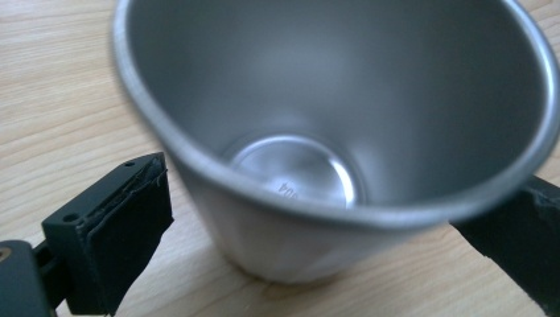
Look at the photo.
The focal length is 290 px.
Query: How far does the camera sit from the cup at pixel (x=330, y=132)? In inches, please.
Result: Around 5 inches
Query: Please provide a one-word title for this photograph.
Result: Cup
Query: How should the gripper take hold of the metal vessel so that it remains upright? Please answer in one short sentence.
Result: It should close its fingers gently on opposite sides of the outer wall and keep the vessel level.
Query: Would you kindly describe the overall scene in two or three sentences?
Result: A silver-coloured metal cup, open at the top and apparently empty, stands on a surface with a light wood grain. Black gripper fingers are visible on either side of it. The view looks down into the vessel, and its near rim is somewhat blurred.
